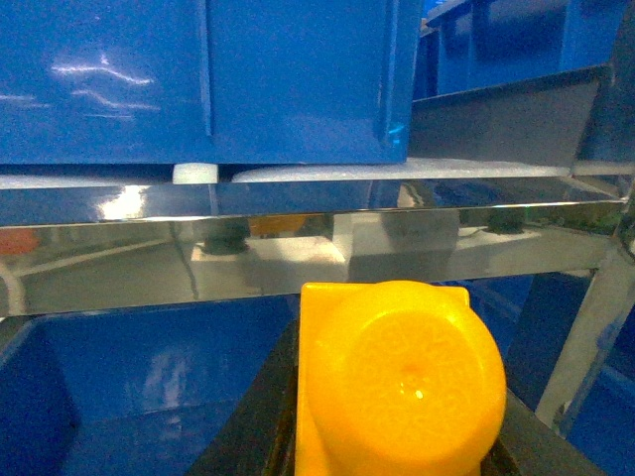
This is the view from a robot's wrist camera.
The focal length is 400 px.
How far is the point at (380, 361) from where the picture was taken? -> 6.1 centimetres
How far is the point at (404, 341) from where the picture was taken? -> 6.1 centimetres
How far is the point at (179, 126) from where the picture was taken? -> 20.9 centimetres
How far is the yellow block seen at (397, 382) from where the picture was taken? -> 6.0 centimetres
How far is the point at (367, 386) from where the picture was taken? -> 6.0 centimetres
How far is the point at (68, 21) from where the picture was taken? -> 18.6 centimetres
